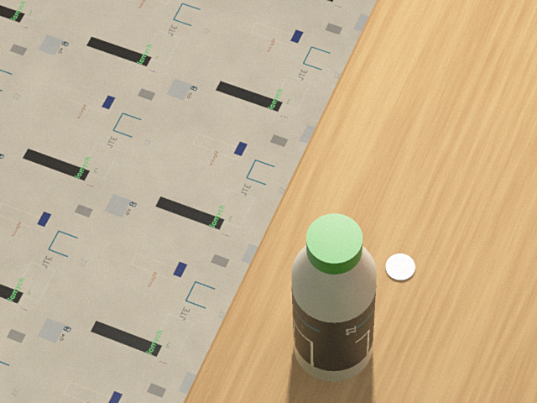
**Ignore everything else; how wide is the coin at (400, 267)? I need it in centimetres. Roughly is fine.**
approx. 2 centimeters

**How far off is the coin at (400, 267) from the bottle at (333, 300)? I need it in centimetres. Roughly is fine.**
approx. 13 centimeters

